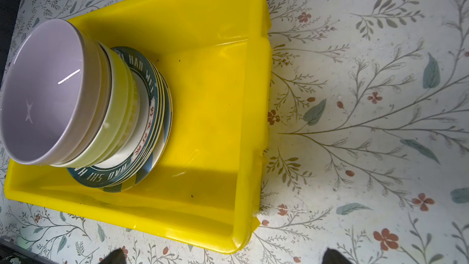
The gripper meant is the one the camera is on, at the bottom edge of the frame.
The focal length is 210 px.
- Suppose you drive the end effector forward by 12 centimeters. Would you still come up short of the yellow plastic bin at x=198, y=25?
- yes
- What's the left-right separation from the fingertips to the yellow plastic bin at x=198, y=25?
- About 32 millimeters to the left.
